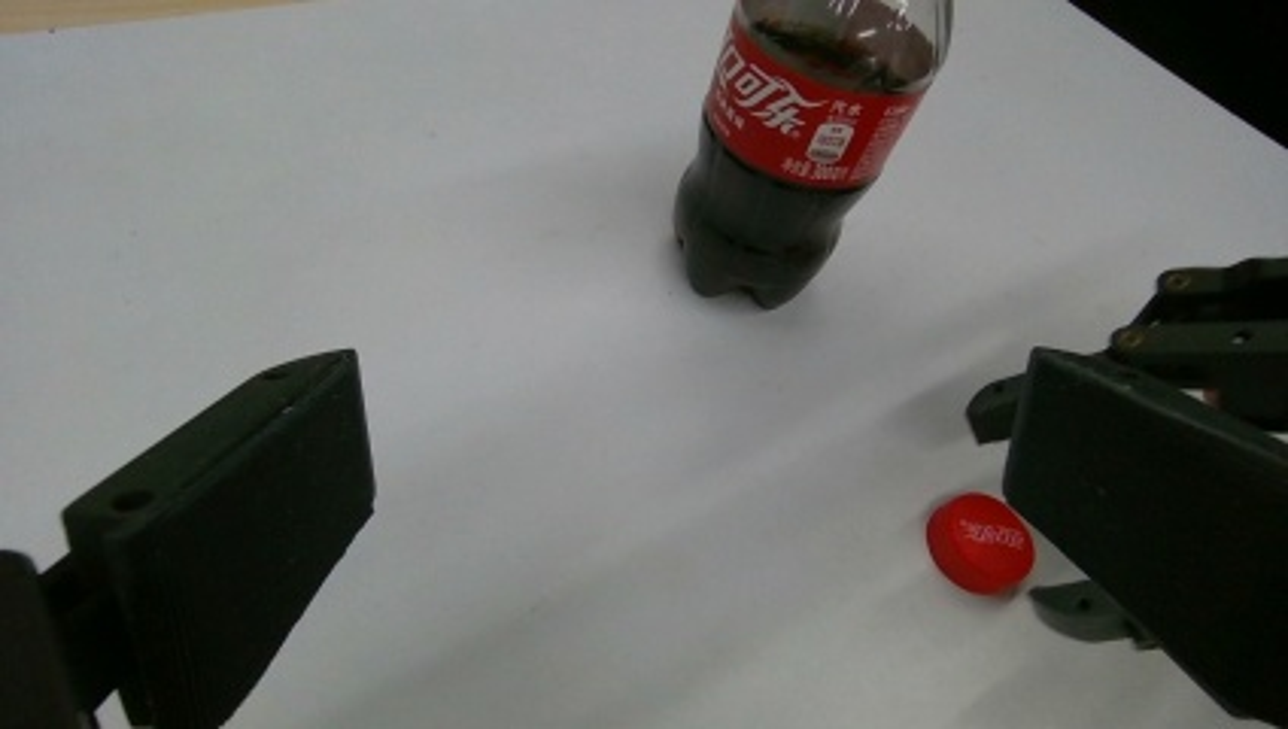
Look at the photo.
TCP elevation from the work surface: 0.095 m
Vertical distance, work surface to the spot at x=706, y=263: 0.018 m
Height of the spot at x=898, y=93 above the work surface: 0.097 m
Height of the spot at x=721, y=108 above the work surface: 0.073 m
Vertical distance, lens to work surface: 0.190 m
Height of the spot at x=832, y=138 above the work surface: 0.082 m
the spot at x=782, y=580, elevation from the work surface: 0.000 m
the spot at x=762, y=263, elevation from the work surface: 0.027 m
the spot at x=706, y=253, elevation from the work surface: 0.023 m
